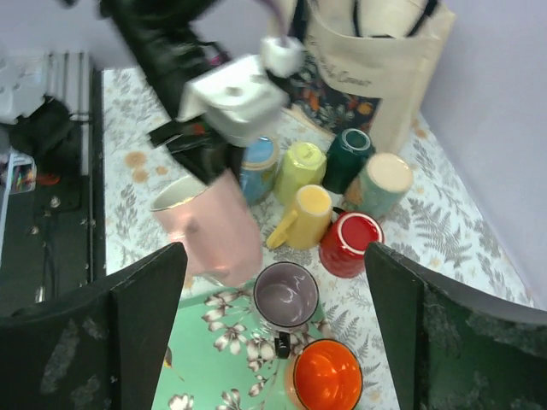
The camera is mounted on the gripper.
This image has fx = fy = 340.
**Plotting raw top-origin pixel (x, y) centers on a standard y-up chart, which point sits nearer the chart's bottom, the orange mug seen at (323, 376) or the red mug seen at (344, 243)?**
The red mug.

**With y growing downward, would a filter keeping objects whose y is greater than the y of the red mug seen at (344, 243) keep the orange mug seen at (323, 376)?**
Yes.

